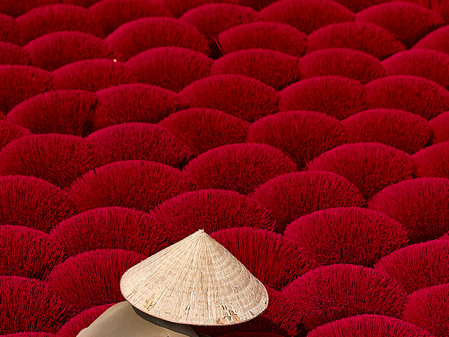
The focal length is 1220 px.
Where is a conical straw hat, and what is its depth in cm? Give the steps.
Position in the image: (196, 285)
Edges: (122, 276), (268, 294)
Span in pixels = √((268 − 122)² + (294 − 276)²) = 147 px
Real span ≈ 40.8 cm
Distance = focal length × real span / span in pixels = 1220 × 40.8 / 147 = 338.6 cm
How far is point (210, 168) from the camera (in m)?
4.389
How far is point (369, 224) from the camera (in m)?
4.129
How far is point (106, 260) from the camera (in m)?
3.872
